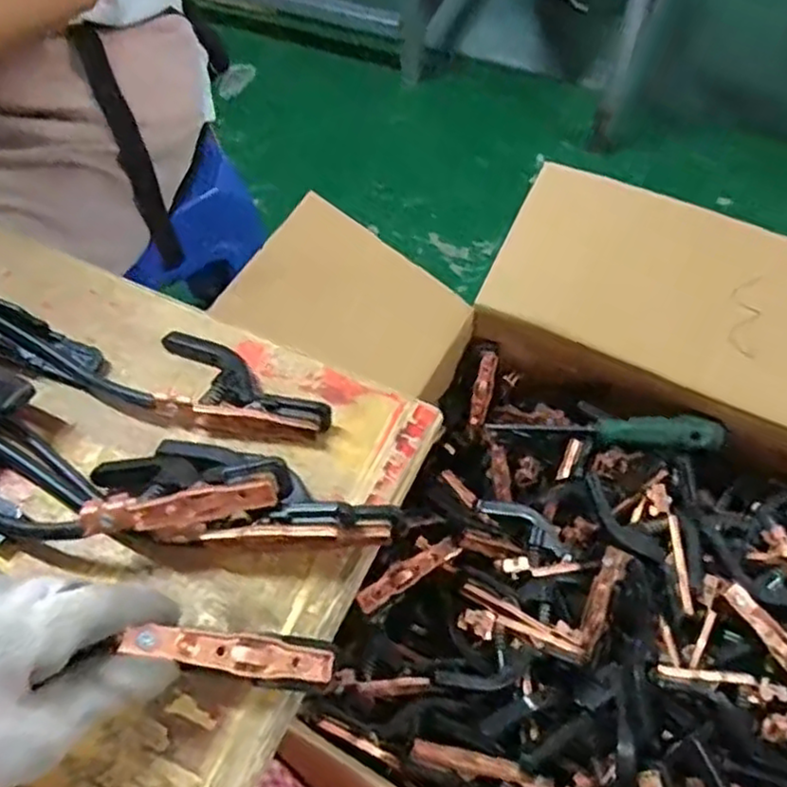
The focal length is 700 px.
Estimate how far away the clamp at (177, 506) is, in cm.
35.1
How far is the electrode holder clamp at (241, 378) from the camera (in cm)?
41.8
